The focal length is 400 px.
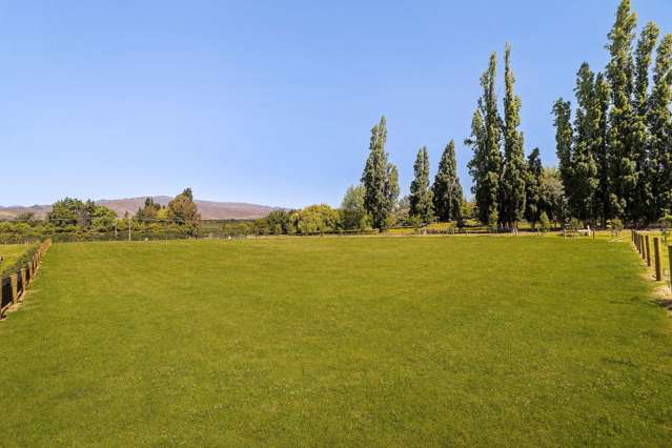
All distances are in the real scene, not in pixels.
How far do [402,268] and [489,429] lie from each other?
14240 mm

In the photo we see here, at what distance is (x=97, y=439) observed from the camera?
5027mm

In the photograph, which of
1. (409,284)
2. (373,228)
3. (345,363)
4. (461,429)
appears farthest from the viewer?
(373,228)

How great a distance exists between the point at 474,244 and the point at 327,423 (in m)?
29.1

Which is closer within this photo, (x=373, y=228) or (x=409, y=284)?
(x=409, y=284)

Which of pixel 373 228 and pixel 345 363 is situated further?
pixel 373 228

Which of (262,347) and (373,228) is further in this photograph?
(373,228)

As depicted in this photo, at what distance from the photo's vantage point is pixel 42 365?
25.7 feet

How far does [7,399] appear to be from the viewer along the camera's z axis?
634 cm

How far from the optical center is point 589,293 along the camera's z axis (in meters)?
11.4

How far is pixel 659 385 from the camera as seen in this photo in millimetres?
5707

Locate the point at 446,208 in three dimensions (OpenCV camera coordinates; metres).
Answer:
(21.96, -3.03, 79.38)

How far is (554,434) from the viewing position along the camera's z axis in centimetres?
466

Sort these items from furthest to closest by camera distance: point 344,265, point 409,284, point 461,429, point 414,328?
point 344,265 → point 409,284 → point 414,328 → point 461,429

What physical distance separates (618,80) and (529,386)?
50.6 m

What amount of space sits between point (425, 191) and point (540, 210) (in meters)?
23.3

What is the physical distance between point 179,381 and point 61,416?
1632 mm

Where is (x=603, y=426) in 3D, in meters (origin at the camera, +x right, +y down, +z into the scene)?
(3.21, 2.43, 4.80)

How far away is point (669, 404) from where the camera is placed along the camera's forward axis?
5184 mm

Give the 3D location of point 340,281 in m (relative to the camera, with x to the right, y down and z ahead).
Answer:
(0.17, 2.29, 15.93)

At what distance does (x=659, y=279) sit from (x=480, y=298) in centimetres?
583

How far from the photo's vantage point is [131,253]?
35531 millimetres

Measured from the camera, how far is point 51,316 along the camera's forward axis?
12.2m
